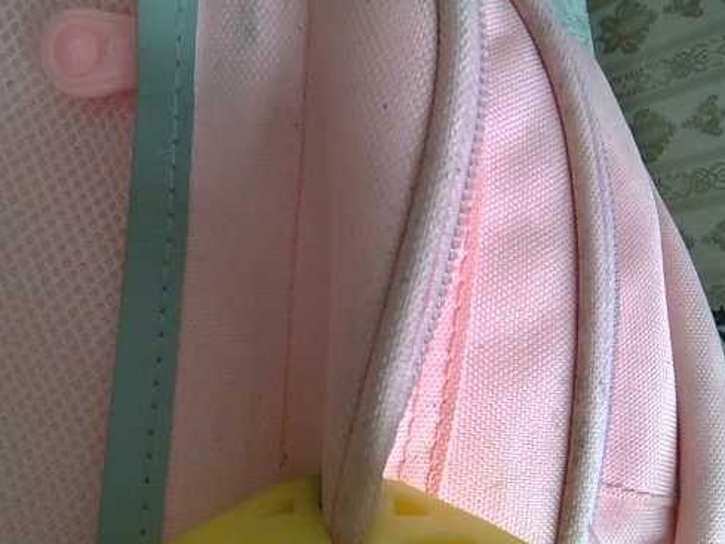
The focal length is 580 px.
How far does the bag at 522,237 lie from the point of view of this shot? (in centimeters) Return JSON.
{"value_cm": 10.7}
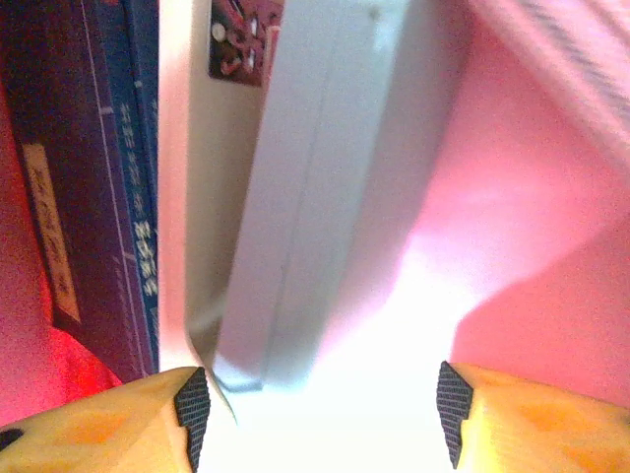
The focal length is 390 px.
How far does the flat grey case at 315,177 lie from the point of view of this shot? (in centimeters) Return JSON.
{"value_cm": 7.4}
